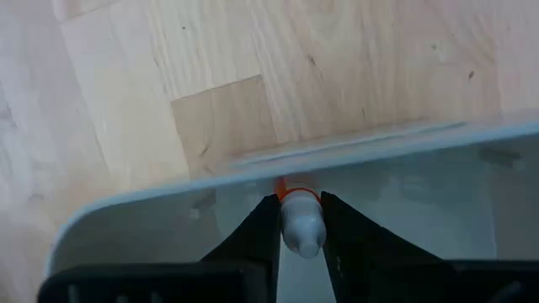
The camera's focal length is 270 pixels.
[request] The small orange bottle: how wide? Answer in mm. No need to be exact. Digits only.
[reply] 14
[request] What would the small orange bottle measure tip to tip? Answer in mm. No need to be exact. Digits only.
[reply] 26
